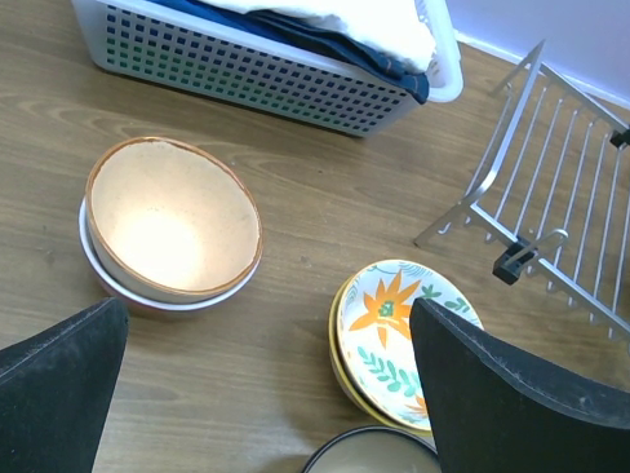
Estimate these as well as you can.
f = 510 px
depth of point x=380, y=238
Use a full sentence. -> From where the picture was taken, point x=380, y=238 is about 46.7 centimeters away.
depth of point x=560, y=336
Use a full sentence. -> From where the picture was taken, point x=560, y=336 is about 49.5 centimeters away.
depth of point x=455, y=304
Use a full sentence. -> From where the picture was taken, point x=455, y=304 is about 38.2 centimeters away.
depth of point x=580, y=416
Use a full sentence. -> From where the picture was taken, point x=580, y=416 is about 6.7 centimeters away.
